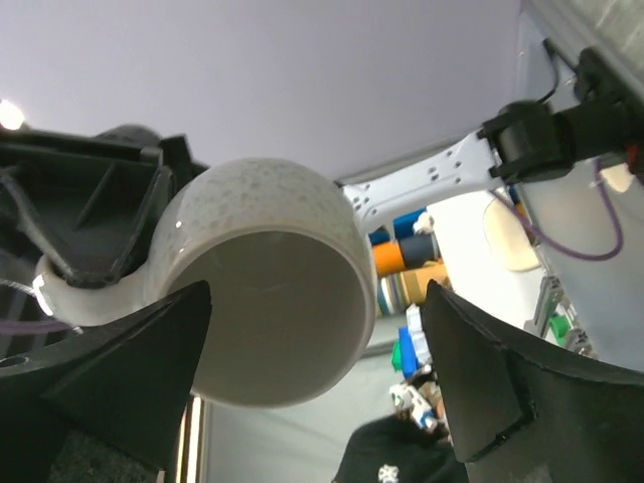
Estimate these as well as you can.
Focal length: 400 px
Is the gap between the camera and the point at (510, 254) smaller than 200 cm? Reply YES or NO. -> YES
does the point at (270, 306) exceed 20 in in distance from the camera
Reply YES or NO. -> NO
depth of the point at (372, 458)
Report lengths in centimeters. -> Maybe 101.9 cm.
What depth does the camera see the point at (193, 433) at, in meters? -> It's roughly 2.965 m from the lens.
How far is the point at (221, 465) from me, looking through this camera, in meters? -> About 3.065 m from the camera.
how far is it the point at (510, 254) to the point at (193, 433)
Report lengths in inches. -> About 106.0 in, straight-line.
